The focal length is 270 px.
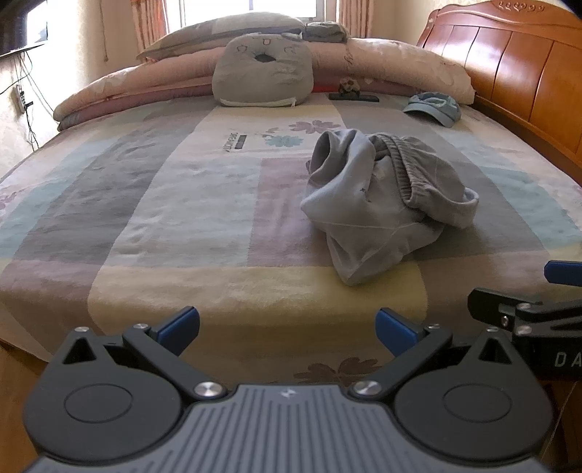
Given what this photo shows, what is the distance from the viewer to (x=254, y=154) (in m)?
0.44

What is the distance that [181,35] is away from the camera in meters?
0.77

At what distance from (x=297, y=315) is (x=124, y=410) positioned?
7.55 inches

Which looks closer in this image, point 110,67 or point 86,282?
point 86,282

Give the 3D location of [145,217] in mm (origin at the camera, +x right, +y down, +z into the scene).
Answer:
(-183, -38, 314)

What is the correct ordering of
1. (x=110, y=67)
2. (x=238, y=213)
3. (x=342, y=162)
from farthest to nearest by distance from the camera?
1. (x=110, y=67)
2. (x=238, y=213)
3. (x=342, y=162)

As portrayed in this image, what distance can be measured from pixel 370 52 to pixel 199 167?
82.1 centimetres

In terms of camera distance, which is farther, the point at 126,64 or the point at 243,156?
the point at 126,64

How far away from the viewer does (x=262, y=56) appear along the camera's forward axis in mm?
704

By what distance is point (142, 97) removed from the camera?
852mm

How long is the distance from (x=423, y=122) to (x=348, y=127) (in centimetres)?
25.7

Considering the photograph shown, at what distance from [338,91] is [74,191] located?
803mm

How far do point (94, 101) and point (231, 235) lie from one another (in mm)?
1128

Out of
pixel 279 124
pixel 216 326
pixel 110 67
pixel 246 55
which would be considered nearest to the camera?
pixel 216 326

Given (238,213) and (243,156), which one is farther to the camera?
(243,156)

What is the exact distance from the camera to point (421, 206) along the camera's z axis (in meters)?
0.23

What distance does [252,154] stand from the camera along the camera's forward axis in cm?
43.8

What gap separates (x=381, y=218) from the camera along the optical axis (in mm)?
224

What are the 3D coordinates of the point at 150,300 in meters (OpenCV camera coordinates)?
(-0.130, 0.050, 0.231)

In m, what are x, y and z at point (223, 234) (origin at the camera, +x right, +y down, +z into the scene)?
(-0.070, -0.014, 0.290)

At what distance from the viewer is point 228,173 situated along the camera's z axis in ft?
1.25

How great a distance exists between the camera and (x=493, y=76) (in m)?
0.75
